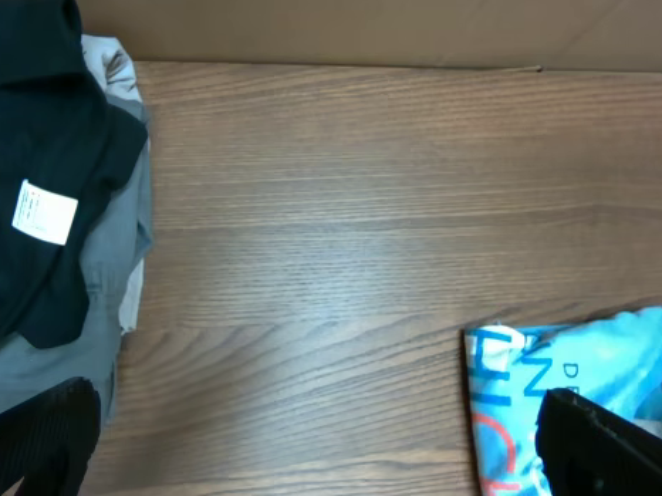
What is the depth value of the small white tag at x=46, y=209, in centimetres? It's 24.5 centimetres away.
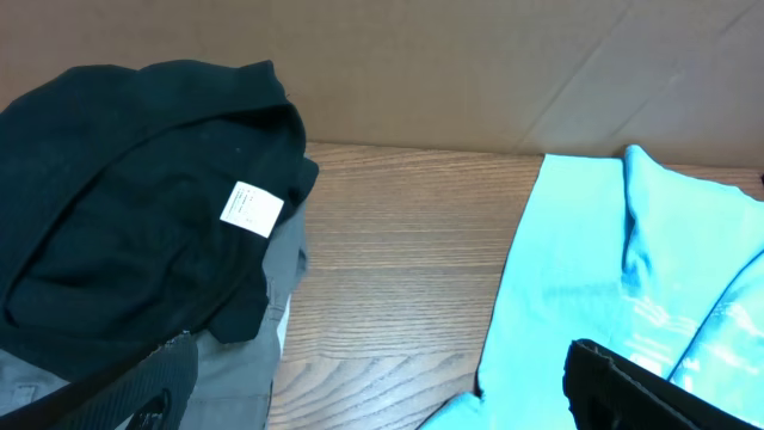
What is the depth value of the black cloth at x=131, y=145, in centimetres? It's 25.1 centimetres away.
